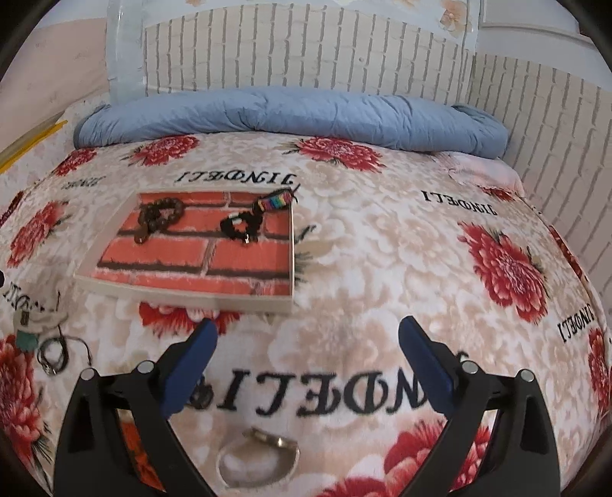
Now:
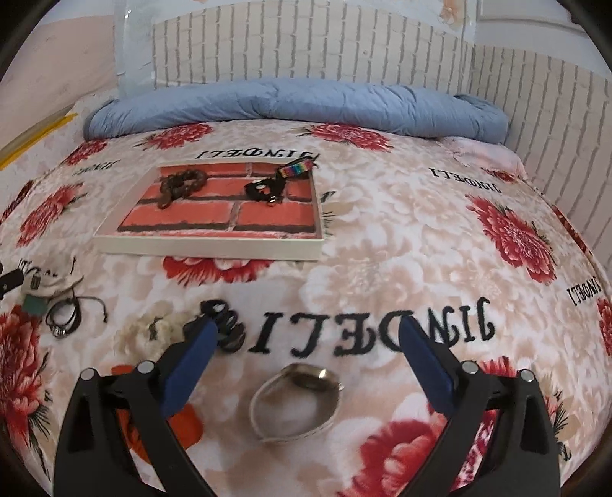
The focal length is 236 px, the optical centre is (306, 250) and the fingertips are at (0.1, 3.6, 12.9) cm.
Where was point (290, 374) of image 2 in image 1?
[252, 435]
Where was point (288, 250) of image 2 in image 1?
[258, 305]
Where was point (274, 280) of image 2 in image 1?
[244, 334]
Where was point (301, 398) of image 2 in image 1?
[263, 453]
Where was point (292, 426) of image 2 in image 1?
[255, 476]
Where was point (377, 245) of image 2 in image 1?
[354, 295]
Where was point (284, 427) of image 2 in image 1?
[248, 476]
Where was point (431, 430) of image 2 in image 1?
[384, 487]
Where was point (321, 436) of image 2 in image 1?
[280, 486]
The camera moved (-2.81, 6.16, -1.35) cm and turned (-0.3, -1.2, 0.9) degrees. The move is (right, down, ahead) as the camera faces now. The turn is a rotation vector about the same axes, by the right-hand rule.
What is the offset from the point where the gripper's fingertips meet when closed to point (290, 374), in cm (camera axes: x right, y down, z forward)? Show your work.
Match in image 1: (252, 435)
Lens distortion: too large to triangulate
Depth ≈ 16.4 cm
Right of the camera ≈ -1.2 cm
Down from the camera ≈ 9.5 cm
From the fingertips = (right, down, depth) - fingertips = (-1.2, 9.5, 16.4) - (0.1, 3.6, 12.9) = (-1.3, 5.9, 3.5) cm
Between the fingers? no
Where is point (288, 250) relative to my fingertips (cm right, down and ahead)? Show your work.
Match in image 1: (258, 305)
Lens distortion: small
Without the rotation = (258, 305) rotated by (0.3, 1.2, -0.9) degrees = (264, 304)
Shift in y = 304 - 250 = 54 px
Pixels from centre = 304 - 250 = 54 px
Depth = (focal length × move down - pixels from centre × move ahead) / shift = (236 × 6.16 - 54 × (-1.35)) / 54 = (1453.76 - (-72.9)) / 54 = 1526.66 / 54 = 28.3 cm
Right of the camera = (x - centre x) × depth / focal length = (288 - 306) × 28.3 / 236 = -2.2 cm
Down from the camera = (y - centre y) × depth / focal length = (250 - 250) × 28.3 / 236 = 0.0 cm
From the fingertips = (right, down, depth) - fingertips = (-2.2, 0.0, 28.3) - (0.1, 3.6, 12.9) = (-2.3, -3.6, 15.4) cm
Between the fingers? no
